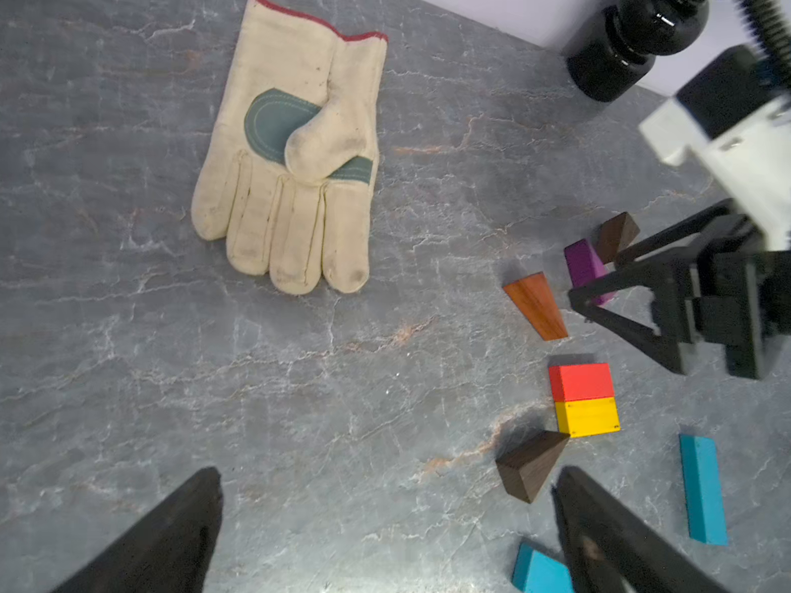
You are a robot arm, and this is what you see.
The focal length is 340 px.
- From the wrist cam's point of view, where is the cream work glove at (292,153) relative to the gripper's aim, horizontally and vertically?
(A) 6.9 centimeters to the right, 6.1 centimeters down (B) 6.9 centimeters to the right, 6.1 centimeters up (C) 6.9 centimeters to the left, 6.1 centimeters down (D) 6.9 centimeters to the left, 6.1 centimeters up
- D
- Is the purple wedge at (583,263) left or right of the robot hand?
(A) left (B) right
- B
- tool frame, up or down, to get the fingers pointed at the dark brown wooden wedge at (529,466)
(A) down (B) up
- A
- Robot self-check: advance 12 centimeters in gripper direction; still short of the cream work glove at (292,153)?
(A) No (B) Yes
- B
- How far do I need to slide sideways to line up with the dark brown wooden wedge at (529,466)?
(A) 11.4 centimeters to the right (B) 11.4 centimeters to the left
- A
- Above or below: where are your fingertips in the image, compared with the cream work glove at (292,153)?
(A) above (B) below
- B
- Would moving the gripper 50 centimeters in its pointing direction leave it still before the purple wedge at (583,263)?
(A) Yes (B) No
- B
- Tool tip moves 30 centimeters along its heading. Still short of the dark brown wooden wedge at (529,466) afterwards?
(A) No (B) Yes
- A
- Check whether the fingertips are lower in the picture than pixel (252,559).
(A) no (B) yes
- A
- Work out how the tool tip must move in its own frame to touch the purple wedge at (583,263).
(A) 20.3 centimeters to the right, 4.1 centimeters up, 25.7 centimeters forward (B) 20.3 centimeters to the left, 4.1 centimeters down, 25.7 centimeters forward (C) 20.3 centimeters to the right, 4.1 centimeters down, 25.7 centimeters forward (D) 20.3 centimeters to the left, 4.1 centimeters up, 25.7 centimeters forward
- C
